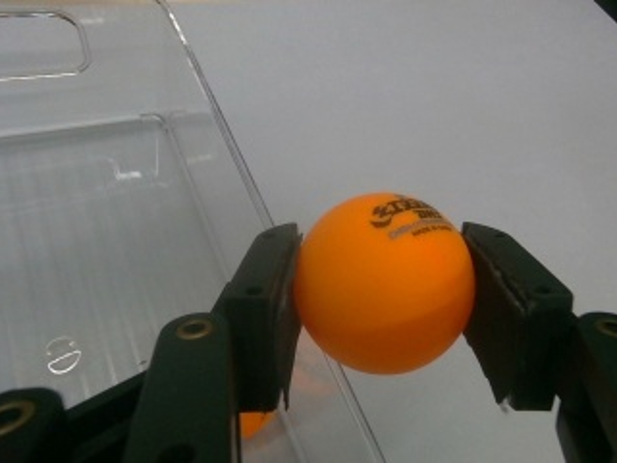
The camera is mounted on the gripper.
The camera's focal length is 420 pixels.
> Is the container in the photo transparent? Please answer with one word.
Yes
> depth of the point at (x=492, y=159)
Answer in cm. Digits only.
31.1
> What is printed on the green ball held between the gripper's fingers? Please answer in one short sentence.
The ball held by the gripper is orange, not green, and it has dark lettering printed on it.
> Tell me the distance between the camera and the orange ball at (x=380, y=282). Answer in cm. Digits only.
6.8
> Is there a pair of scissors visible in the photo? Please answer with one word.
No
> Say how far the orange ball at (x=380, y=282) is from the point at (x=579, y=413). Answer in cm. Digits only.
3.8
